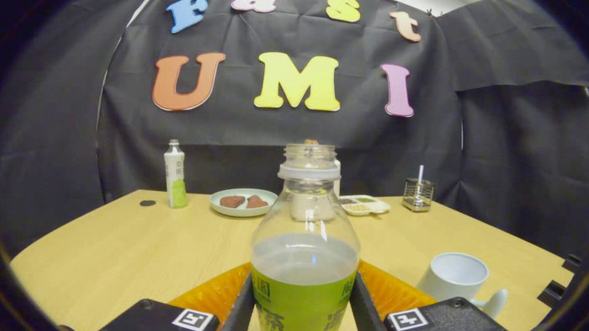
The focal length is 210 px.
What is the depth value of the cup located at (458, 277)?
14.2 centimeters
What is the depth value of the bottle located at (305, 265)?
8.7 centimeters
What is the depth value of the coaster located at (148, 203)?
54.1 centimeters
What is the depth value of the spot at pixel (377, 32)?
83.1 centimeters
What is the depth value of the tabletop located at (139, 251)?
27.2 centimeters
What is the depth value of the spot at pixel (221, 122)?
76.1 centimeters
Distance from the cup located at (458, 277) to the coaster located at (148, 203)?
74.5 centimeters
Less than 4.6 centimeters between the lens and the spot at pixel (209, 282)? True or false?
false
